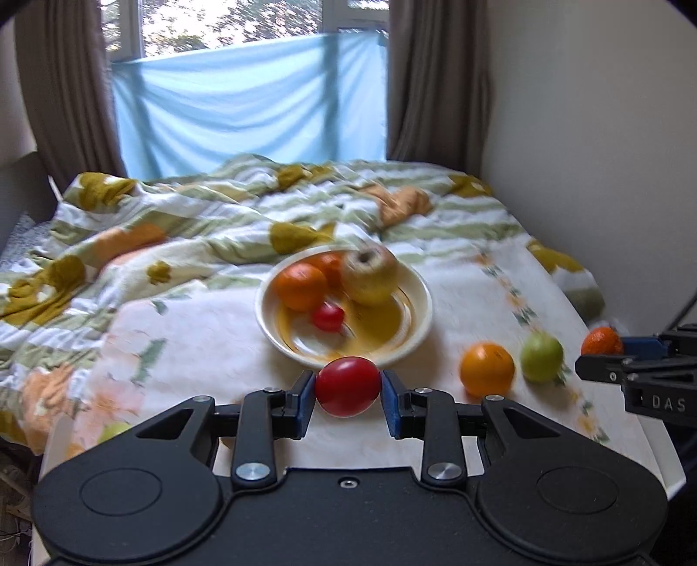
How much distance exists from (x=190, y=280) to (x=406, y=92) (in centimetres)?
115.6

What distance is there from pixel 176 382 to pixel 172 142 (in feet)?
4.683

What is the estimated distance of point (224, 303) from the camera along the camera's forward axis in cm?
39.8

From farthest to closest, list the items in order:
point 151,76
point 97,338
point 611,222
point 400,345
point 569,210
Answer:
1. point 151,76
2. point 569,210
3. point 611,222
4. point 97,338
5. point 400,345

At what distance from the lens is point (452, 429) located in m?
0.079

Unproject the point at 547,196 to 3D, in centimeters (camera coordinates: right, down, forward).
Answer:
(68.2, -37.3, 92.8)

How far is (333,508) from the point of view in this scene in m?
0.052

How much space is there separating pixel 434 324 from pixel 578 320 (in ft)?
0.684

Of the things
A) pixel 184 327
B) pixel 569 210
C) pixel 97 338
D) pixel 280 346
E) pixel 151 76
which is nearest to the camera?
pixel 280 346

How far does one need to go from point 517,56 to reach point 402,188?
73.0 cm

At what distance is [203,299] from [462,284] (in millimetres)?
351

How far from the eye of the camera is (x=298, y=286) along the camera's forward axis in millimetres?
353

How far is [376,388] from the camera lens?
139mm

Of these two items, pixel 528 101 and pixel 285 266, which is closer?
pixel 285 266

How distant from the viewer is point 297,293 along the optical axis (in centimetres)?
35.4

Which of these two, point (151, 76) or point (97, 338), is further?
point (151, 76)

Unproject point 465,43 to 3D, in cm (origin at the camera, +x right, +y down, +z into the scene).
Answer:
(49.5, -110.8, 98.4)

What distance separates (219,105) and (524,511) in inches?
63.16

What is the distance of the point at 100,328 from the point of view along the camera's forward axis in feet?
1.947

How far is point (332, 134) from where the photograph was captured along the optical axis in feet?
4.573

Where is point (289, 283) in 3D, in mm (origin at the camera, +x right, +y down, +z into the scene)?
(-66, -23, 356)

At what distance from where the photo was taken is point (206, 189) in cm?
89.9

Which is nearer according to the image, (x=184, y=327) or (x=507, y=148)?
(x=184, y=327)
